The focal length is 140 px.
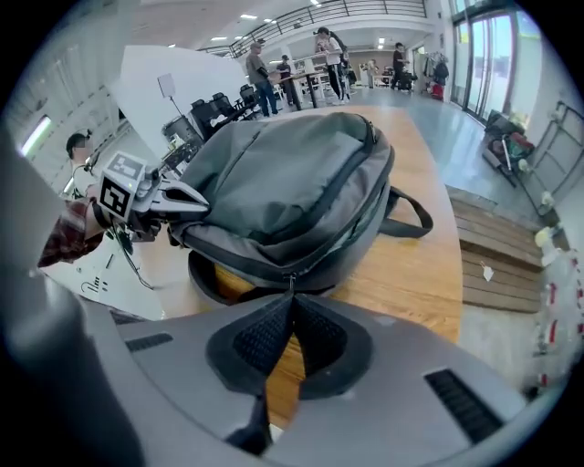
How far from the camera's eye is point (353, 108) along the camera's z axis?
517 mm

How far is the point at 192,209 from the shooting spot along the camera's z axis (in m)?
0.203

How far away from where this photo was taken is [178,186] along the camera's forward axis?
0.679ft
